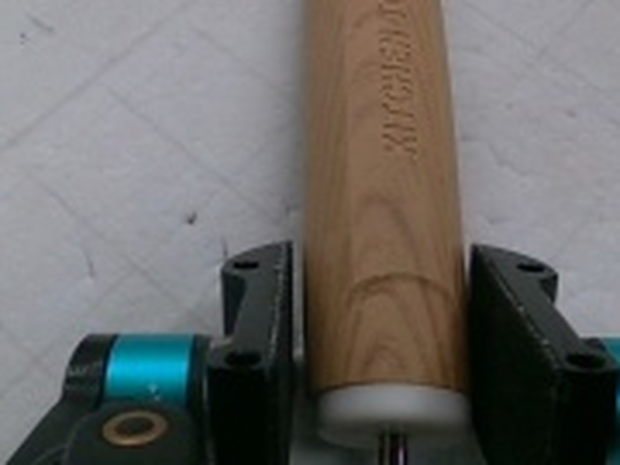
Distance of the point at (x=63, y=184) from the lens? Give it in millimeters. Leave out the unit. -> 121
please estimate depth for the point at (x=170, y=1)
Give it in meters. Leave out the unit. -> 0.140
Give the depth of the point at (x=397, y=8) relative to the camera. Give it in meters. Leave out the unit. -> 0.105
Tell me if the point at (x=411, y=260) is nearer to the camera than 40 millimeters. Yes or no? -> No
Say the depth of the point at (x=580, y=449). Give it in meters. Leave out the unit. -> 0.070
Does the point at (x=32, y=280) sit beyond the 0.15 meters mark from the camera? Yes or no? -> No
